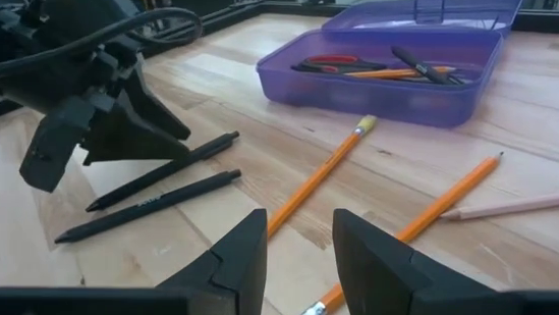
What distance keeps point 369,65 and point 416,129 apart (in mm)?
129

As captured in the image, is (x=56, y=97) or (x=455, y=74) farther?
(x=455, y=74)

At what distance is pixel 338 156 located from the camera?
25.8cm

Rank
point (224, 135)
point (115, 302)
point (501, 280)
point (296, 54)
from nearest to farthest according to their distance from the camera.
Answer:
point (115, 302), point (501, 280), point (224, 135), point (296, 54)

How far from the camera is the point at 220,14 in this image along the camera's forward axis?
0.738m

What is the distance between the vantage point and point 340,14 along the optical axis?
492mm

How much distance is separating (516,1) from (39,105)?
525 millimetres

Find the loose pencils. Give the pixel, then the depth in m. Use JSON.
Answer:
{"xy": [322, 174], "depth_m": 0.245}

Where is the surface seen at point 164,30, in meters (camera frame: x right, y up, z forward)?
(-0.242, 0.267, 0.689)

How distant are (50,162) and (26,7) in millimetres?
114

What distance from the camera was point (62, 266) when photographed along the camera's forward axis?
0.216 meters

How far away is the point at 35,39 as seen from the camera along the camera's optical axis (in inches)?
8.42

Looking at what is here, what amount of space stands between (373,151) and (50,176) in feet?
0.734

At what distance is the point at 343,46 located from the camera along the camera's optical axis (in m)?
0.427

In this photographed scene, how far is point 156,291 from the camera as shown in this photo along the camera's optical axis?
34 millimetres

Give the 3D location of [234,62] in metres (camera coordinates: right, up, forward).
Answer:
(-0.069, 0.144, 0.505)

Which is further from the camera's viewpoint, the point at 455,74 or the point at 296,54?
the point at 296,54

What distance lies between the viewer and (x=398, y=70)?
0.354m
